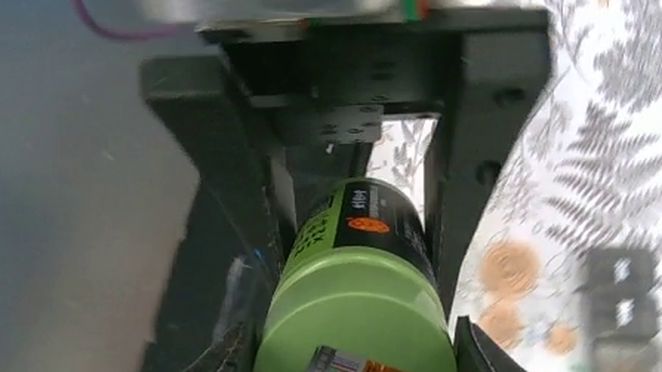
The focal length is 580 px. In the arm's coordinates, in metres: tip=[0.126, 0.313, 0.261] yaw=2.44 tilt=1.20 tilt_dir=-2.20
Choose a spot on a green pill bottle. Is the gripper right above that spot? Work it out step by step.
Green pill bottle: pixel (354, 365)
Going straight down, the gripper lands at: (360, 336)
Error right in the picture ≈ 0.001 m
Error up in the picture ≈ -0.009 m
Picture right, in the arm's axes = (cos(yaw), sin(yaw)) = (cos(2.44), sin(2.44)) = (-0.764, 0.645)
Picture up, in the arm's axes = (-sin(yaw), cos(yaw)) = (-0.645, -0.764)
Move = error right × picture right + error up × picture up = 0.001 × (-0.764, 0.645) + (-0.009) × (-0.645, -0.764) = (0.005, 0.008) m
Goal = tip + move = (0.126, 0.313) + (0.005, 0.008) = (0.131, 0.321) m
Length of the move = √(0.005² + 0.008²) = 0.009 m
Lined up (within 0.02 m)? 0.009 < 0.02, so yes
